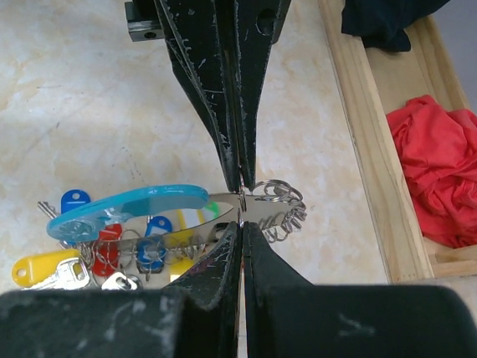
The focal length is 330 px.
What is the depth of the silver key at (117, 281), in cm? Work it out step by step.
Physical span ≈ 2.3 cm
Edge pixels: (105, 281), (135, 281)
Span in pixels = 135 - 105 = 30 px
Depth = focal length × physical span / span in pixels = 330 × 2.3 / 30 = 25.3 cm
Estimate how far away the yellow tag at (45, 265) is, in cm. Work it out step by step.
Physical span ≈ 1.7 cm
Edge pixels: (41, 254), (50, 275)
Span in pixels = √((50 - 41)² + (275 - 254)²) = 23 px
Depth = focal length × physical span / span in pixels = 330 × 1.7 / 23 = 24.4 cm
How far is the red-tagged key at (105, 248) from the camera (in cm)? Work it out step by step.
Physical span ≈ 1.6 cm
Edge pixels: (97, 247), (118, 251)
Span in pixels = √((118 - 97)² + (251 - 247)²) = 21 px
Depth = focal length × physical span / span in pixels = 330 × 1.6 / 21 = 25.1 cm
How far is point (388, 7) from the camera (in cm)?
44.8
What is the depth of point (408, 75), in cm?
58.5
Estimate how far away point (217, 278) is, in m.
0.084
